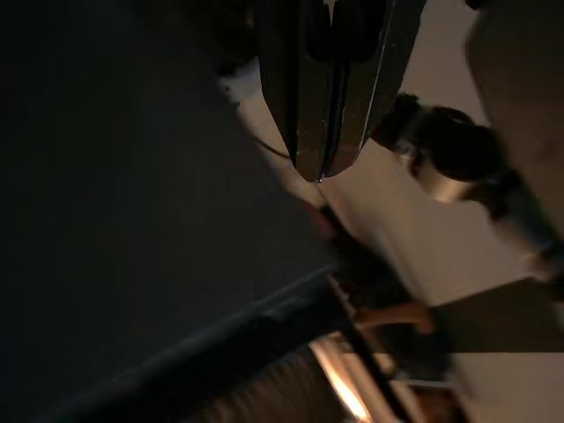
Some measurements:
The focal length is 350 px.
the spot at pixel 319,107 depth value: 0.076 m.
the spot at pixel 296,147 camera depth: 0.088 m.
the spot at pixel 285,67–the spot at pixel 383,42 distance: 0.020 m.
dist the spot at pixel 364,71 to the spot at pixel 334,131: 0.017 m.
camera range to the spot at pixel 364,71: 0.070 m.
